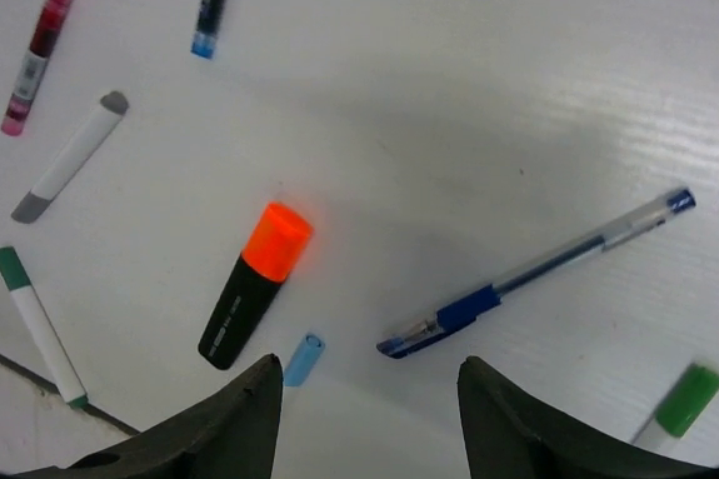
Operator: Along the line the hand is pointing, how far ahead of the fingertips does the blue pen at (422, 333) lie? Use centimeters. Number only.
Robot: 6.0
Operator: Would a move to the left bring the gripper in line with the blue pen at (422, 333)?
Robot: No
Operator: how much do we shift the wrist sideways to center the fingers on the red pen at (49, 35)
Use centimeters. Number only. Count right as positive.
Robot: -18.0
